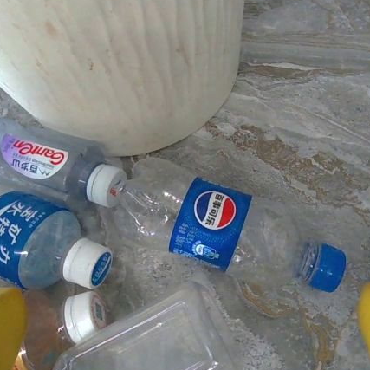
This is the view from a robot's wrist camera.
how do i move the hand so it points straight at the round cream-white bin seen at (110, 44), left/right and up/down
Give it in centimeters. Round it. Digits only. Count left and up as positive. +4, +6
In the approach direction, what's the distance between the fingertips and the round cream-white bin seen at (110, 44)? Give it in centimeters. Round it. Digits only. 13
